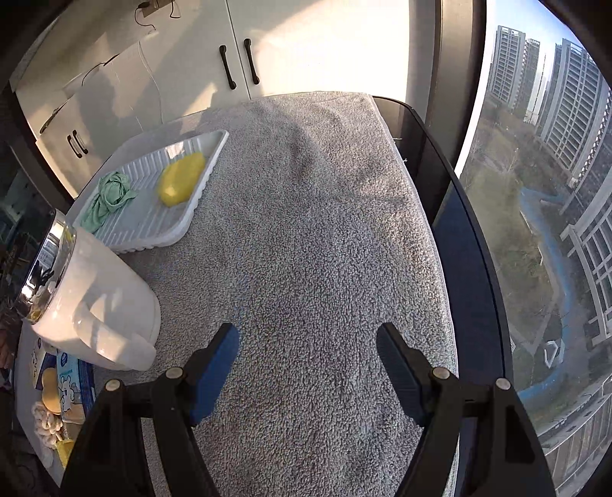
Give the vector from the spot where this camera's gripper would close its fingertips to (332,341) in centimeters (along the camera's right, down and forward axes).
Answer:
(1.5, 1.2, 1.5)

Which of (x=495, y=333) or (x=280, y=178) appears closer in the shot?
(x=495, y=333)

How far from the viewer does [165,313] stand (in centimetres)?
16.7

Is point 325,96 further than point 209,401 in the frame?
Yes

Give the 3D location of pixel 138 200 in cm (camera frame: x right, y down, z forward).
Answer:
(-23.8, -9.2, 26.0)

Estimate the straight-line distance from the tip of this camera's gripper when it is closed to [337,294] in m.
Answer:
0.04

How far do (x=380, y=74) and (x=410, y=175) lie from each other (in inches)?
15.48

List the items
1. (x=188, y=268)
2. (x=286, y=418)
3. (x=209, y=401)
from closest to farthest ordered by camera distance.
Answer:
(x=209, y=401) → (x=286, y=418) → (x=188, y=268)

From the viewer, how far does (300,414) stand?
0.12 metres

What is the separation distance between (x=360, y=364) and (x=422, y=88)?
0.62 metres

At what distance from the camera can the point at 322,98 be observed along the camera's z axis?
1.195 feet

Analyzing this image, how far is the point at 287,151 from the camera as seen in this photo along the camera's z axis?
10.41 inches

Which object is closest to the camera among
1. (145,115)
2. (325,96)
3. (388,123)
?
(388,123)

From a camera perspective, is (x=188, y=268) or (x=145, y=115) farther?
(x=145, y=115)

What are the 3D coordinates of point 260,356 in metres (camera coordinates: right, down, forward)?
(-0.031, 0.059, 0.144)

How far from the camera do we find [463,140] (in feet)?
1.43

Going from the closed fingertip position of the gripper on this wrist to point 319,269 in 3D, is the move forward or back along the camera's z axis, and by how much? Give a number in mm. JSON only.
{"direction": "forward", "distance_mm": 44}

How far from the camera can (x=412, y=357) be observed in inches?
3.22

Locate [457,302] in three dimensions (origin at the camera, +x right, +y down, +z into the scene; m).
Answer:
(0.115, 0.028, 0.151)

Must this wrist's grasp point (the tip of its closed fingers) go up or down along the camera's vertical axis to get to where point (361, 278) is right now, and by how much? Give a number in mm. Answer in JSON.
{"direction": "up", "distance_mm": 27}

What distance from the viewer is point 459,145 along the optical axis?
0.45 meters

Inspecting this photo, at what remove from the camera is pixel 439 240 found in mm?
183

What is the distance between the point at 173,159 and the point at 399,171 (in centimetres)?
31.4

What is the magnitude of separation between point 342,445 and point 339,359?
0.06m

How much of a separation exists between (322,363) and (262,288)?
6.9cm

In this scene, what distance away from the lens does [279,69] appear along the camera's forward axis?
408 millimetres

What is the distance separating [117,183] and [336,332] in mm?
348
